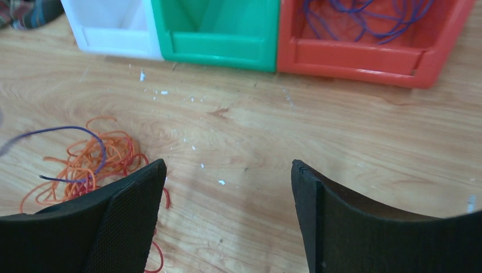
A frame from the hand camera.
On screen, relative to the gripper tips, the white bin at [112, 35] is higher.
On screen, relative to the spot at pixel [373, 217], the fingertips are higher.
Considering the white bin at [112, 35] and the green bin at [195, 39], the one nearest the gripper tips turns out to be the green bin.
